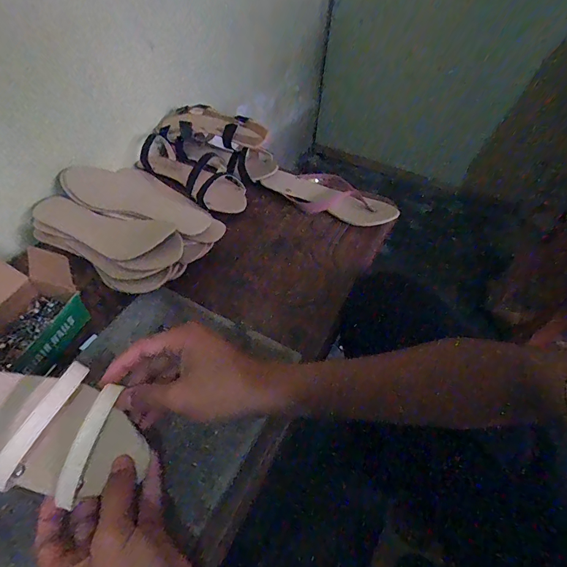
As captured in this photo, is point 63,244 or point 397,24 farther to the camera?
point 63,244

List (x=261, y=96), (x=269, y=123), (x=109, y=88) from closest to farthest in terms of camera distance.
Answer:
1. (x=109, y=88)
2. (x=261, y=96)
3. (x=269, y=123)

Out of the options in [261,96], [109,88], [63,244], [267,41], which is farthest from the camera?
[261,96]

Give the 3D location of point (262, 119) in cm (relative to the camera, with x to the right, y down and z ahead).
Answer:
(-6.3, -49.2, 107.8)

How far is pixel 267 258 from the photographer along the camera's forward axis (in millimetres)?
531

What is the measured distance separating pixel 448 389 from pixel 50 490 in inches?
13.52

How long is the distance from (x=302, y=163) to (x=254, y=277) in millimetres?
899

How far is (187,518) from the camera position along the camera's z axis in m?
0.307

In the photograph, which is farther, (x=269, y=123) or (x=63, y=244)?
(x=269, y=123)

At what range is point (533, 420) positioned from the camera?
0.319 metres

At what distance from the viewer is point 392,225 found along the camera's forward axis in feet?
1.810

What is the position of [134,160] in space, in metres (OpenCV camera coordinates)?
(-0.262, -0.217, 0.633)

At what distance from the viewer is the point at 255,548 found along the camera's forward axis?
32.3cm

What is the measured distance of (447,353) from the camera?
354mm

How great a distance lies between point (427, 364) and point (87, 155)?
55.7cm

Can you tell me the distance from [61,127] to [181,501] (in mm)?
506

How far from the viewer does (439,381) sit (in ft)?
1.163

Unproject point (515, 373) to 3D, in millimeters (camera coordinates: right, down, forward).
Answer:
(213, 82, 330)

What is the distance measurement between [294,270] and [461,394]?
264 mm

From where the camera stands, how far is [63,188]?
52.0cm

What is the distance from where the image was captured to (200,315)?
17.08 inches

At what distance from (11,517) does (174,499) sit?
140 millimetres
